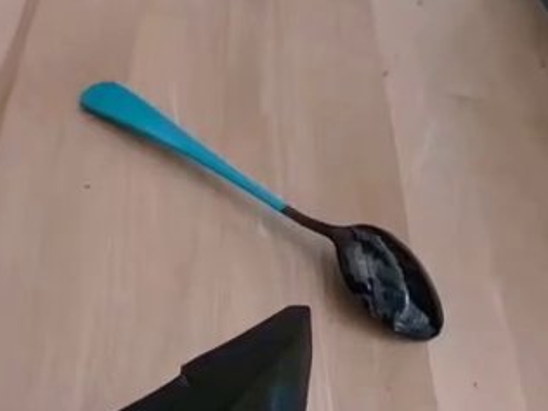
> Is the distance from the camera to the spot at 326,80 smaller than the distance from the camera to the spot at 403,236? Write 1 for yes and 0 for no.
0
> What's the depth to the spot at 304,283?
25.4 cm
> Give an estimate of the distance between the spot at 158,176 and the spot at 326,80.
11.6 cm
